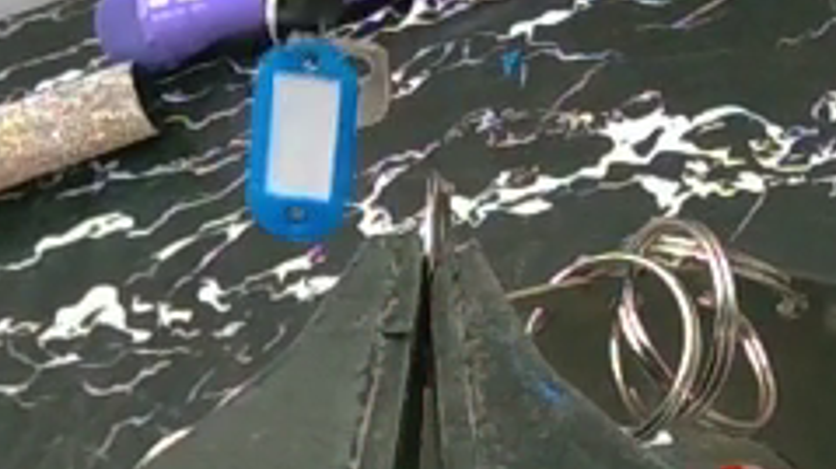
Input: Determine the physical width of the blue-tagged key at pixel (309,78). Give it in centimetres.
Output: 2.0 centimetres
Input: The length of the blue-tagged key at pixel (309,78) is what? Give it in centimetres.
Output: 4.0 centimetres
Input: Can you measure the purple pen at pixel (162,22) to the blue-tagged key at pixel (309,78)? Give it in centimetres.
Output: 43.3 centimetres
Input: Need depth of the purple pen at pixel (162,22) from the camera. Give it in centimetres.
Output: 69.0 centimetres
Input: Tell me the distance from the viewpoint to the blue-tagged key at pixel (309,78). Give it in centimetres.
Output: 27.4 centimetres
